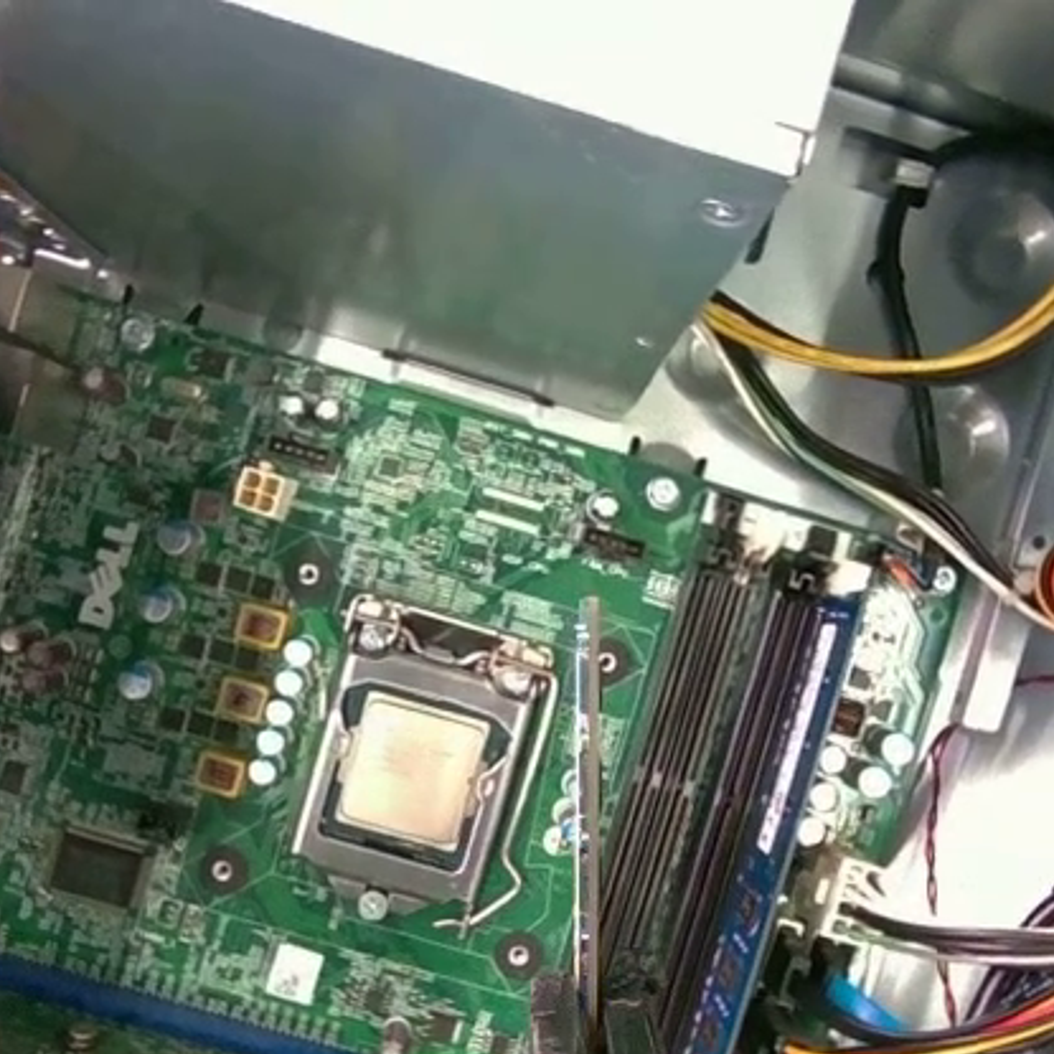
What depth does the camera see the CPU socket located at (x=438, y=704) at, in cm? 24.1
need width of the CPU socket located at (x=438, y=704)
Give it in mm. 49
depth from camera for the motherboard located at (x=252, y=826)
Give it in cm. 24.5
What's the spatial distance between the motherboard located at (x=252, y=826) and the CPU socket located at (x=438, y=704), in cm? 5.5
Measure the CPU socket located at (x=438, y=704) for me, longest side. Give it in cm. 7.1
